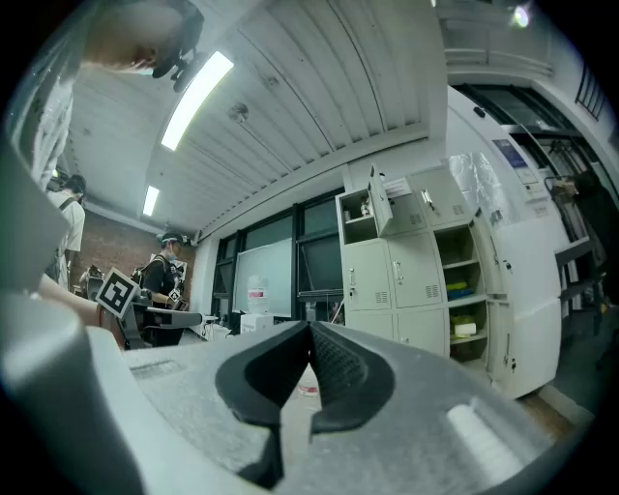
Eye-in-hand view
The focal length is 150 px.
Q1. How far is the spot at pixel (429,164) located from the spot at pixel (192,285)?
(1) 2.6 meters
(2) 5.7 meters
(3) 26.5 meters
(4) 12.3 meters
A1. 2

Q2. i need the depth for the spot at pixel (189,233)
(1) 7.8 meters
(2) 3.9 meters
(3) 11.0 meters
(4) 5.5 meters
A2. 2

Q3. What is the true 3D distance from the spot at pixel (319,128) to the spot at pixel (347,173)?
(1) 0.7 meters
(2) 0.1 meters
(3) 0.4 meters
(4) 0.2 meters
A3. 1

